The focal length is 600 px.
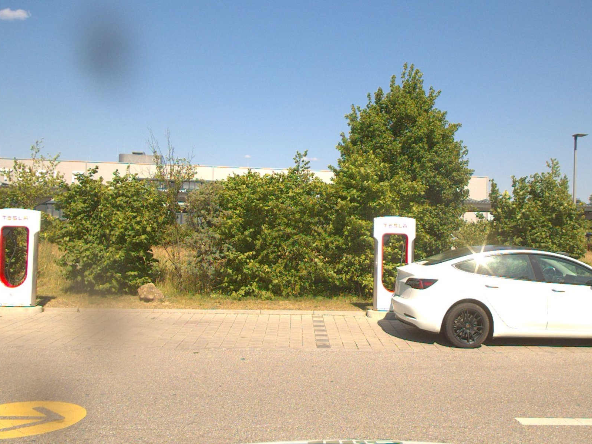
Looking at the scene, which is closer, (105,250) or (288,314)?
(288,314)

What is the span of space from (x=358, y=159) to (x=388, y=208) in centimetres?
331

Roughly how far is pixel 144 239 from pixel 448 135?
8758 millimetres

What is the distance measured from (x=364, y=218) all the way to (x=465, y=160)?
4146mm

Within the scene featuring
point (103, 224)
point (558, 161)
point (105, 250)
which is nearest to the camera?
point (105, 250)

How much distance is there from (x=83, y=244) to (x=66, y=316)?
3020mm

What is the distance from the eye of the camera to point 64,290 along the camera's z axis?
1379cm

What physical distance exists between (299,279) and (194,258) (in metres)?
2.36

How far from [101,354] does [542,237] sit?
9.72 meters

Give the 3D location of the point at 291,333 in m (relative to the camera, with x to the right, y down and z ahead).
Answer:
(-0.06, 1.68, 9.47)

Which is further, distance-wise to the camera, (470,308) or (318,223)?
(318,223)

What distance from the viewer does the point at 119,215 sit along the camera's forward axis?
13.8 m

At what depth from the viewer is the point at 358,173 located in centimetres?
1357

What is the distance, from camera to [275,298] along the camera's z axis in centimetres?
1318

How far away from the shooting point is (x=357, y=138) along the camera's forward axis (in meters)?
17.0

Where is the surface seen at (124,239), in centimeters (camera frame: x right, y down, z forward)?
(-392, 38, 1382)

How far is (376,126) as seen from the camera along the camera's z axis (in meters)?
16.1

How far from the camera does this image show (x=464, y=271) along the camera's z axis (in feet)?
29.3

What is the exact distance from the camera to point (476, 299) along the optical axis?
899 centimetres

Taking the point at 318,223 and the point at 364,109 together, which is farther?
the point at 364,109

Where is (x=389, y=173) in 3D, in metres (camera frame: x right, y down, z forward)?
(2.46, -1.22, 15.68)

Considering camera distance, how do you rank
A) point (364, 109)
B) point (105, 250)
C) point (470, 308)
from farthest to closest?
point (364, 109) > point (105, 250) > point (470, 308)

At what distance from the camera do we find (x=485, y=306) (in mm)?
8966
